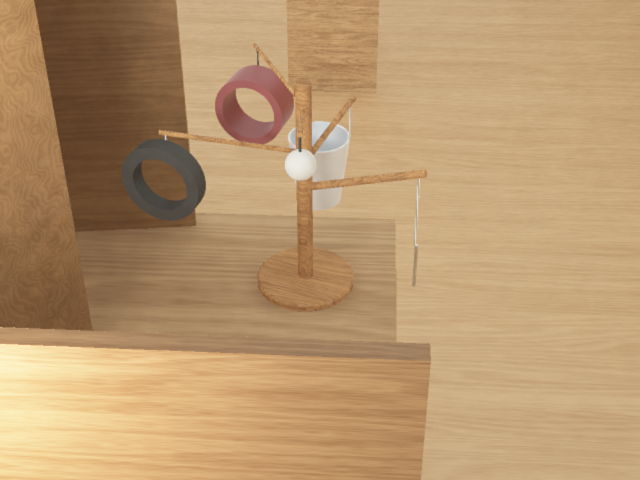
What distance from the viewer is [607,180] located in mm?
3063

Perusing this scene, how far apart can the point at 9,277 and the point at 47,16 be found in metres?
0.389

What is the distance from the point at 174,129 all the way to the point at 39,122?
1.209 feet

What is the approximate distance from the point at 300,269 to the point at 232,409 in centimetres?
63.4

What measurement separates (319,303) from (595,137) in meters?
2.120

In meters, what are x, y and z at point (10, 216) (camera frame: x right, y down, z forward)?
(-0.355, -0.027, 1.148)

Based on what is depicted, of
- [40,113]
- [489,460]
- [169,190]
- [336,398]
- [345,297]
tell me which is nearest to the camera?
[336,398]

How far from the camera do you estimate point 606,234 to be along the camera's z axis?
111.50 inches

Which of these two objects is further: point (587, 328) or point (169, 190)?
point (587, 328)

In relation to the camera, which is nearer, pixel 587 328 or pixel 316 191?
pixel 316 191

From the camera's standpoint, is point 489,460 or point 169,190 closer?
point 169,190

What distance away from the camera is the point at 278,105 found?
133.3cm

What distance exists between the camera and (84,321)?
130.1cm

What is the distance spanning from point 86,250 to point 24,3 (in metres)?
0.554

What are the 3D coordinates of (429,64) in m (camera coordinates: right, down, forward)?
(0.407, -0.652, 3.717)

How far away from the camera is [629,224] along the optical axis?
9.422ft

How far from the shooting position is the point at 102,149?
4.872ft

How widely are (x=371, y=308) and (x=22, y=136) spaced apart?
0.548 m

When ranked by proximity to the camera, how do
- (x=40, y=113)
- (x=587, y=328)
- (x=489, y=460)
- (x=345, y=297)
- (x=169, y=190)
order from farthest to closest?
(x=587, y=328) > (x=489, y=460) > (x=169, y=190) > (x=345, y=297) > (x=40, y=113)

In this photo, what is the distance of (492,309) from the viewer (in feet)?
8.414

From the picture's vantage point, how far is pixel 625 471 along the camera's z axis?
212.8 centimetres

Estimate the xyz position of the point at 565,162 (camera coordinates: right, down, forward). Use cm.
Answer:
(77.3, -24.4, 314.9)

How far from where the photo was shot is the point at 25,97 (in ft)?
3.591
